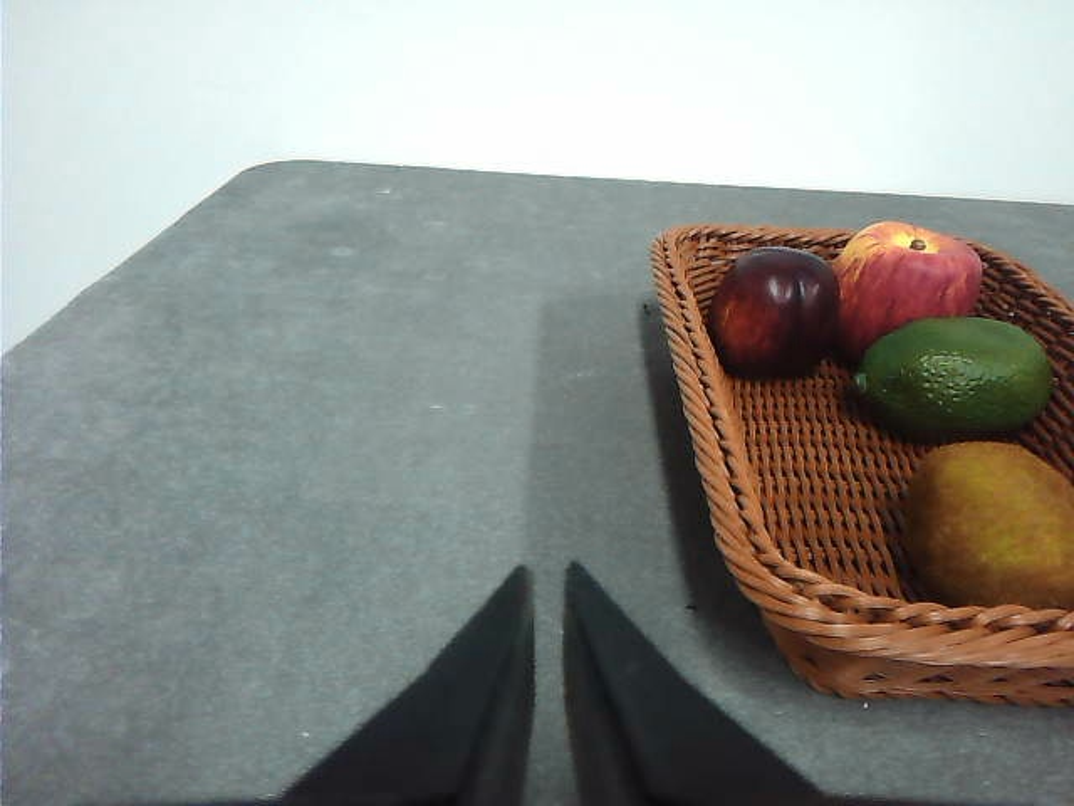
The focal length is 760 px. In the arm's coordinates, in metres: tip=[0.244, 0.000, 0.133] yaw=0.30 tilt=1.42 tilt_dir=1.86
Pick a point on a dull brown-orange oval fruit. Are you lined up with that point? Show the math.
Dull brown-orange oval fruit: at (994, 526)
Spot straight below the gripper: below the picture
Offset right in the picture ≈ 0.141 m
Offset up in the picture ≈ 0.099 m
Picture right, in the arm's axes = (cos(yaw), sin(yaw)) = (cos(0.30), sin(0.30)) = (0.955, 0.296)
Picture up, in the arm's axes = (-sin(yaw), cos(yaw)) = (-0.296, 0.955)
Move = offset right × picture right + offset up × picture up = 0.141 × (0.955, 0.296) + 0.099 × (-0.296, 0.955) = (0.105, 0.136) m
Target = tip + move = (0.244, 0.000) + (0.105, 0.136) = (0.349, 0.136) m
Distance to move = √(0.105² + 0.136²) = 0.172 m
Lined up (within 0.02 m)? 0.172 ≥ 0.02, so no
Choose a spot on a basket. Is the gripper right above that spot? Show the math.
Basket: at (806, 506)
Spot straight below the gripper: below the picture
Offset right in the picture ≈ 0.108 m
Offset up in the picture ≈ 0.159 m
Picture right, in the arm's axes = (cos(yaw), sin(yaw)) = (cos(0.30), sin(0.30)) = (0.955, 0.296)
Picture up, in the arm's axes = (-sin(yaw), cos(yaw)) = (-0.296, 0.955)
Move = offset right × picture right + offset up × picture up = 0.108 × (0.955, 0.296) + 0.159 × (-0.296, 0.955) = (0.056, 0.184) m
Target = tip + move = (0.244, 0.000) + (0.056, 0.184) = (0.300, 0.184) m
Distance to move = √(0.056² + 0.184²) = 0.192 m
Lined up (within 0.02 m)? 0.192 ≥ 0.02, so no
